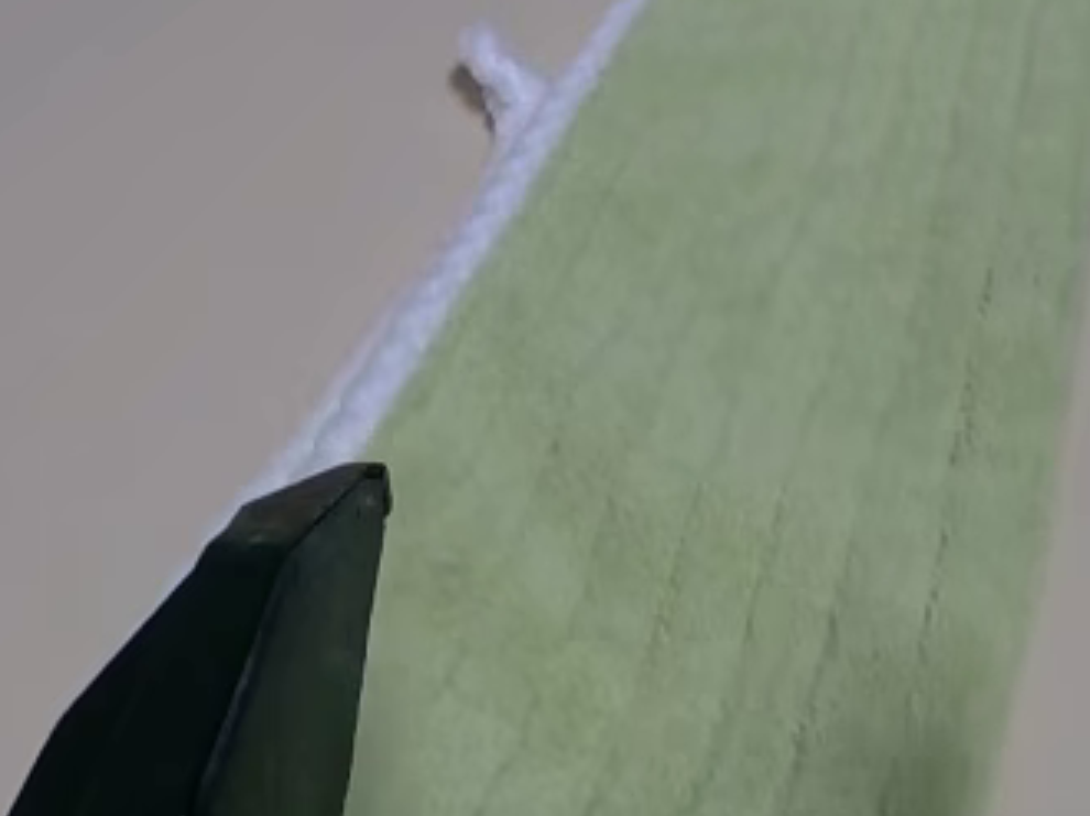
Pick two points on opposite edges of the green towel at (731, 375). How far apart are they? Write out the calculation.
True size ≈ 13.1 cm
Endpoints: (394, 320), (1059, 429)
Apparent size = √((1059 - 394)² + (429 - 320)²) = 674 px
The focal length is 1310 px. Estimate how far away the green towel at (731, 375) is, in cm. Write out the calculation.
Distance from the camera = focal length × true size / apparent size = 1310 × 13.1 / 674 = 25.5 cm
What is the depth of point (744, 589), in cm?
21.4
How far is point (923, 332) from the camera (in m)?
0.252
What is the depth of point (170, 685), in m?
0.086
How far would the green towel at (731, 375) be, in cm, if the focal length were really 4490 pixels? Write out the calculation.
Distance from the camera = focal length × true size / apparent size = 4490 × 13.1 / 674 = 87.3 cm
